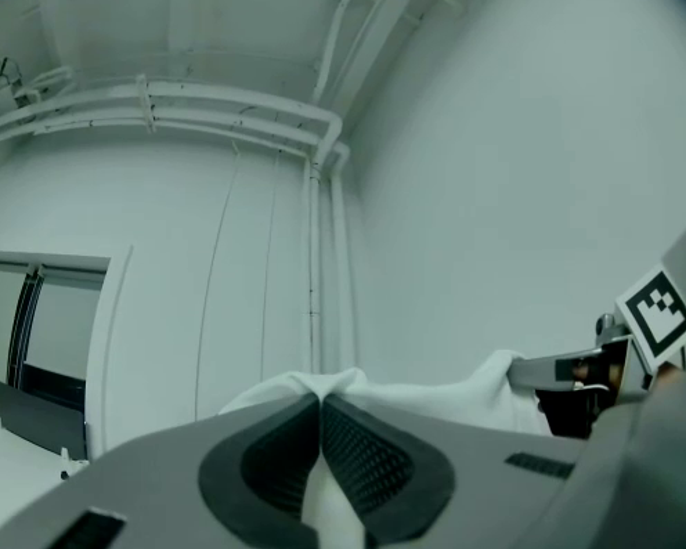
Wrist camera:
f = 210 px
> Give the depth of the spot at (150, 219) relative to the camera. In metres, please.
0.888
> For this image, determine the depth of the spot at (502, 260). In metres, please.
0.683
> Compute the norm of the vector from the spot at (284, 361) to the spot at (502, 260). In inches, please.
40.7
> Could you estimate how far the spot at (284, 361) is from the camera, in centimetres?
94.4
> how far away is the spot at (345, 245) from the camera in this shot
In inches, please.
51.9
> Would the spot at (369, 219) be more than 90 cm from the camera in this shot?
yes
